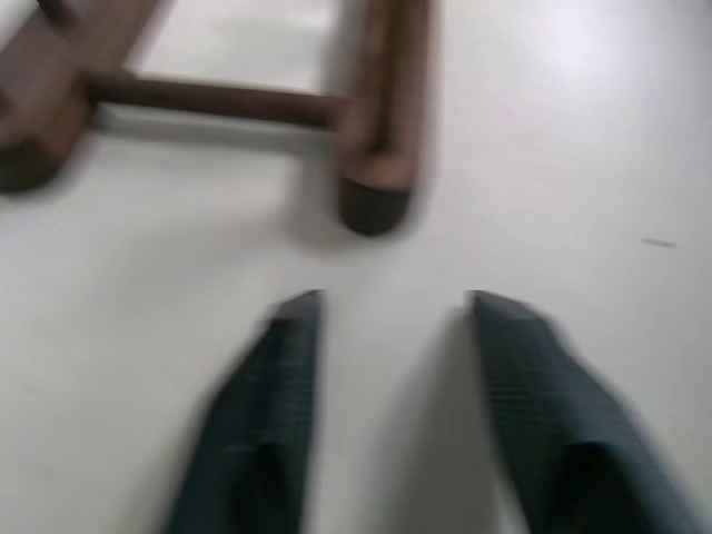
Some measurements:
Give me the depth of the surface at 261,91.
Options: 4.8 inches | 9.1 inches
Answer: 4.8 inches
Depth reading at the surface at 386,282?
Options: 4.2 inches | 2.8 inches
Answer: 4.2 inches
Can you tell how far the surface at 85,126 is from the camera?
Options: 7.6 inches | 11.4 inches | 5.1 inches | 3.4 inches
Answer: 5.1 inches
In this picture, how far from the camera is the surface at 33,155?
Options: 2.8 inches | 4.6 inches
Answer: 4.6 inches
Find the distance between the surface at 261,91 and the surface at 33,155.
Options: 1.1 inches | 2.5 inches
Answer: 2.5 inches
